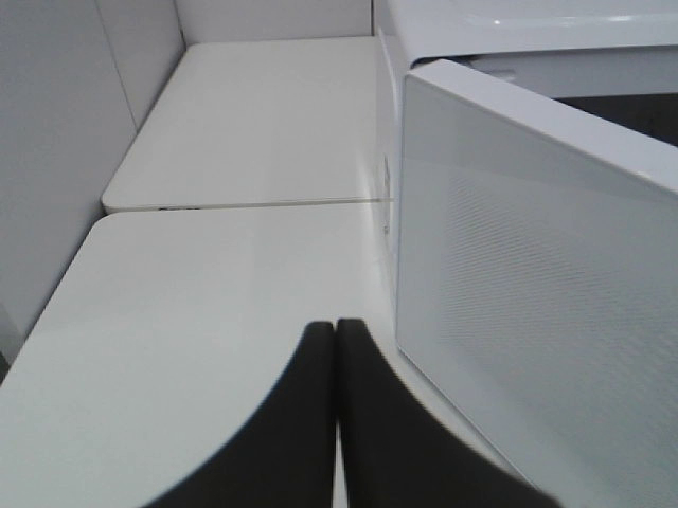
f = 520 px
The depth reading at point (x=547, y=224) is 24.9 cm.
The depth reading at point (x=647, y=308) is 22.1 cm.
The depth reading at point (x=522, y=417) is 32.8 cm.
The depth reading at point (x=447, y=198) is 30.5 cm.
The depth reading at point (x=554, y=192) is 23.7 cm.
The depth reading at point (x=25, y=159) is 51.8 cm.
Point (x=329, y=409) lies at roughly 9.0 cm from the camera.
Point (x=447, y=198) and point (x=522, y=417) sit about 14.6 cm from each other.
